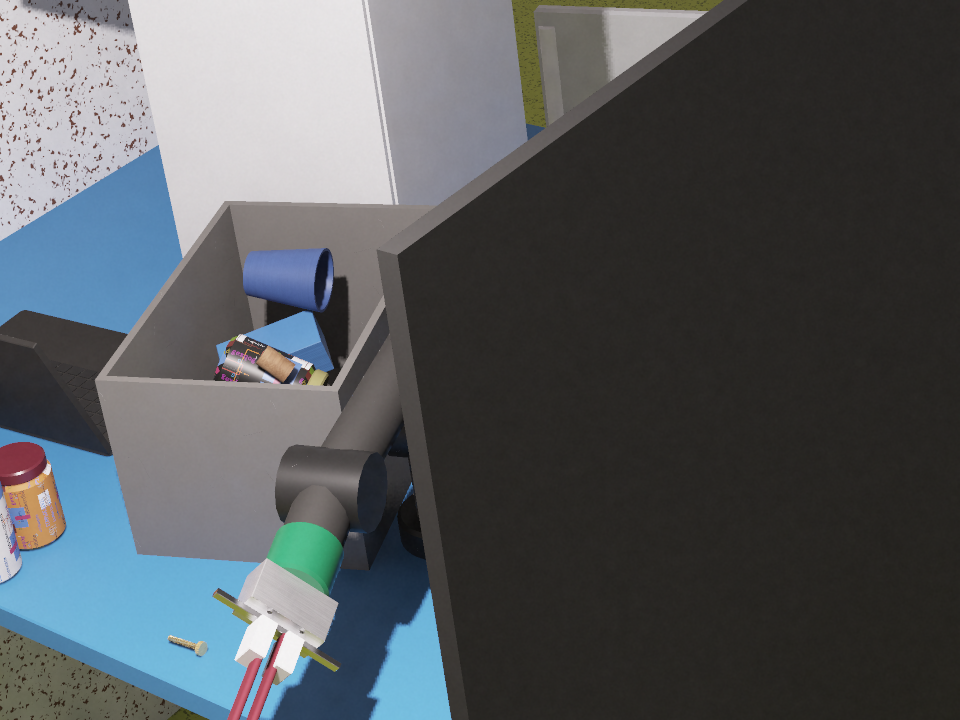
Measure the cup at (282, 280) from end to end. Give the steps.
True size ≈ 10.2 cm
Edges: (243, 280), (332, 280)
Apparent size = 332 − 243 = 89 px
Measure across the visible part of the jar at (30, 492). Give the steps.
True size ≈ 11.3 cm
Edges: (17, 442), (45, 545)
Apparent size = √((45 − 17)² + (545 − 442)²) = 107 px
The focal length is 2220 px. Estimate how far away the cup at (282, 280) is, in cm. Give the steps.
Depth = focal length × true size / apparent size = 2220 × 10.2 / 89 = 254.4 cm
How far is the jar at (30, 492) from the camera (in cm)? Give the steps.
Depth = focal length × true size / apparent size = 2220 × 11.3 / 107 = 234.4 cm
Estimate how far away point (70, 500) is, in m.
2.46
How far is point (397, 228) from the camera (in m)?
2.50
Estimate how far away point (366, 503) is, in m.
2.03
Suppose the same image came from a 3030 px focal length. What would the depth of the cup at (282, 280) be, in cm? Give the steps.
Depth = focal length × true size / apparent size = 3030 × 10.2 / 89 = 347.3 cm
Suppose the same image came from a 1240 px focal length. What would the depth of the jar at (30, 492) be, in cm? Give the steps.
Depth = focal length × true size / apparent size = 1240 × 11.3 / 107 = 131.0 cm
